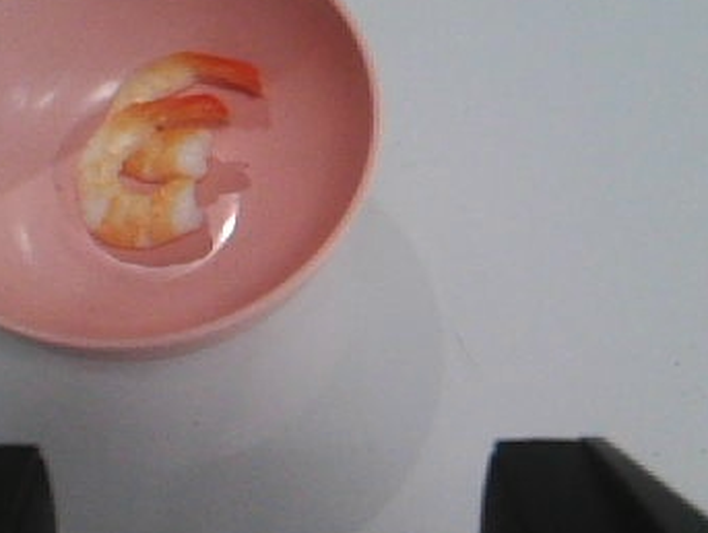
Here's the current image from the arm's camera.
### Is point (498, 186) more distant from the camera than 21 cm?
Yes.

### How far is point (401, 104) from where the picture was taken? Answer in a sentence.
The photo places point (401, 104) at a depth of 34.4 cm.

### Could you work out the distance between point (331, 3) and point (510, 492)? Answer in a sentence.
Point (331, 3) and point (510, 492) are 20.6 cm apart.

